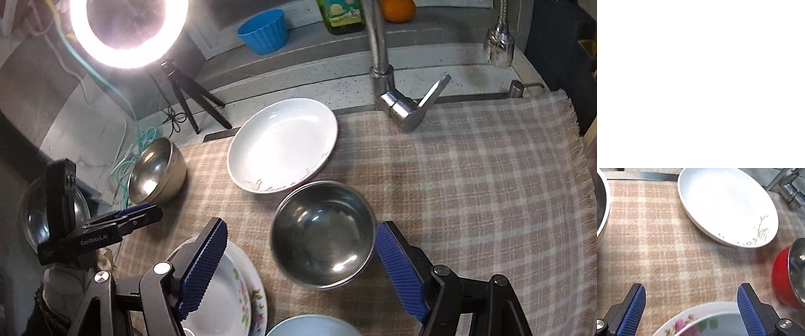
(1) Determine whether the checked cloth at 658,248 is located at a distance greater than 0.1 m from the camera.
Solution: yes
(2) Please tell me whether the shallow white plate at 726,202 or the spot at 777,268 is farther from the camera. Use a full sentence.
Solution: Between the shallow white plate at 726,202 and the spot at 777,268, the more distant from the lens is the shallow white plate at 726,202.
(3) Which of the spot at 643,328 and the red bowl at 801,273 is the camera farther from? Use a full sentence.
Solution: Between the spot at 643,328 and the red bowl at 801,273, the one lying at greater depth is the red bowl at 801,273.
(4) Depth to the spot at 671,273, please. [metres] A rough figure will do. Use a full sentence.
Solution: Looking through the camera, the spot at 671,273 is about 0.23 m away.
(5) Which one is deeper in the image, the spot at 723,269 or the spot at 673,288? Use a full sentence.
Solution: Of the spot at 673,288 and the spot at 723,269, the more remote from the camera is the spot at 723,269.
(6) Camera distance of the spot at 705,294 (metres)? A rough figure will do. Use a full sentence.
Solution: The distance from the camera to the spot at 705,294 is 0.24 m.
(7) Find the distance between the spot at 676,292 and the camera. [metres] A rough figure will do. Use a full sentence.
Solution: The z-distance from the camera to the spot at 676,292 is 0.22 m.
